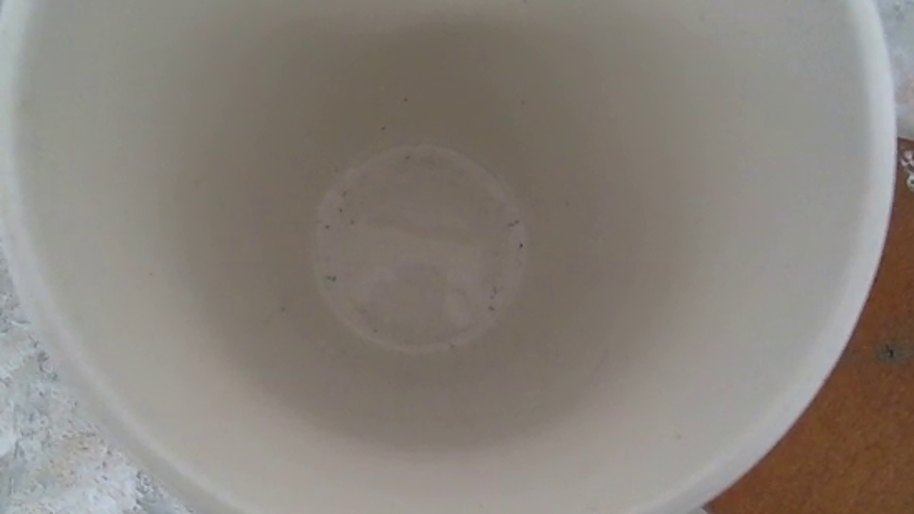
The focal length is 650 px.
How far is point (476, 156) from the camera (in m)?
0.153
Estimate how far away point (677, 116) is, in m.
0.083
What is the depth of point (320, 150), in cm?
13.9
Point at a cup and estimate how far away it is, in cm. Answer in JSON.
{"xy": [443, 223], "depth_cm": 15.8}
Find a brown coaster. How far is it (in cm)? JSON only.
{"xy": [848, 499], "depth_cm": 15.6}
